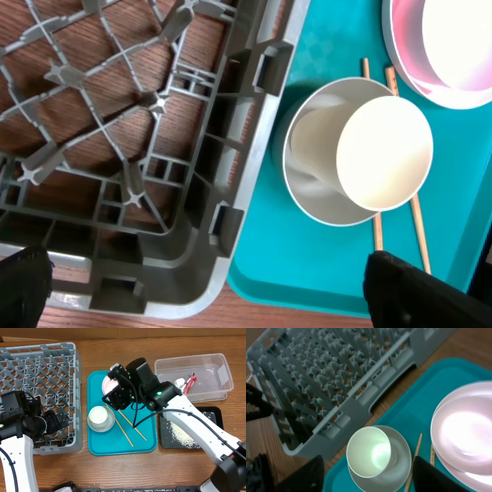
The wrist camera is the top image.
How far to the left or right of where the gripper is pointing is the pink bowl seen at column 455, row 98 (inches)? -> 9.6 inches right or so.
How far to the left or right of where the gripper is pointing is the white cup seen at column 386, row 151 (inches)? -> 4.6 inches right or so.
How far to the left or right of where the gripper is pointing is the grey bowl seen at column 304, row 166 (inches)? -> 2.9 inches right or so.
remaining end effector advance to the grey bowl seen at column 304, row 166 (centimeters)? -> The grey bowl seen at column 304, row 166 is 15.3 centimeters ahead.
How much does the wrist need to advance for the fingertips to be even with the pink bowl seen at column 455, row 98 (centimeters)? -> 24.0 centimeters forward.
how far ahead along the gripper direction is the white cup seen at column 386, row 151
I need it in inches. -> The white cup seen at column 386, row 151: 4.8 inches.
